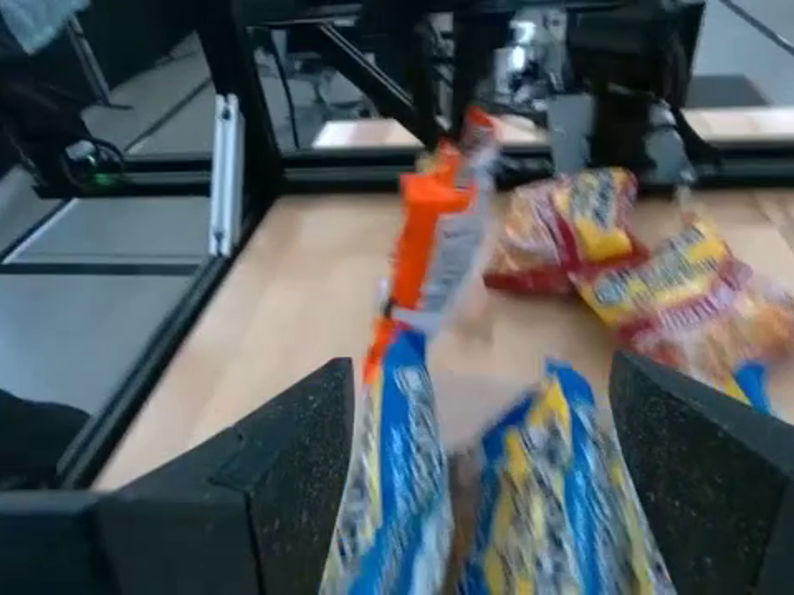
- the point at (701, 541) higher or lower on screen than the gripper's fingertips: lower
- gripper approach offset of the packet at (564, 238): 11.6 inches
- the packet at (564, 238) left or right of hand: right
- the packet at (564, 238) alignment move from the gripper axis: right: 3.6 inches, down: 1.7 inches
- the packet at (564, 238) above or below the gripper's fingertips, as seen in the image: above
